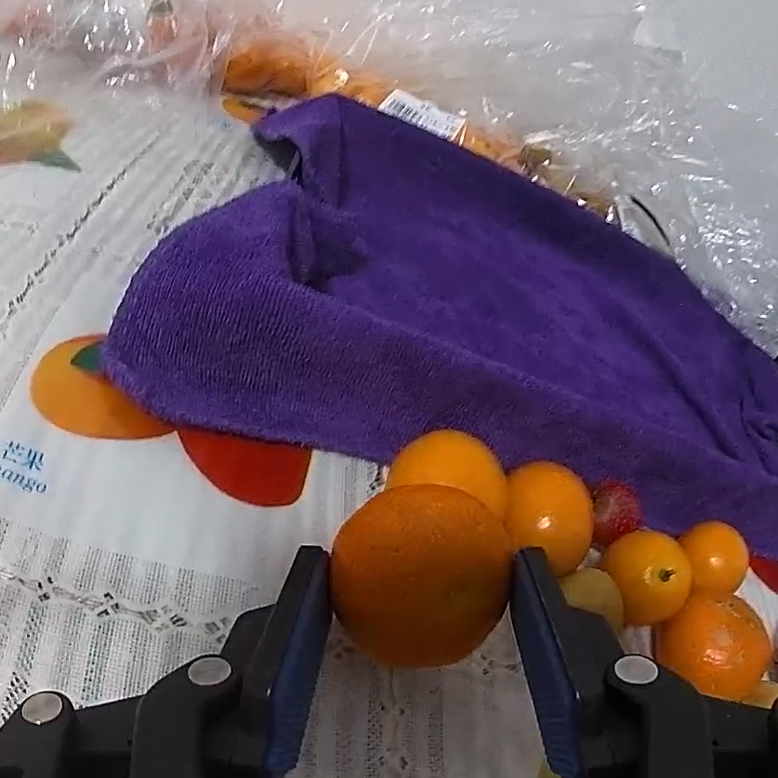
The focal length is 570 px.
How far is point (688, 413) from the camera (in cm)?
28.9
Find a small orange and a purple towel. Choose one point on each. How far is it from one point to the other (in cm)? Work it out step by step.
Small orange: pixel (441, 457), depth ≈ 14.7 cm
Purple towel: pixel (401, 289), depth ≈ 23.5 cm
Gap in the image plane ≈ 6.5 cm
Depth gap = 23.5 − 14.7 = 8.8 cm
Total distance = √(gap in the image plane² + depth gap²) = √(6.5² + 8.8²) = 10.9 cm
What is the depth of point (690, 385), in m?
0.295
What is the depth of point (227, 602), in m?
0.121
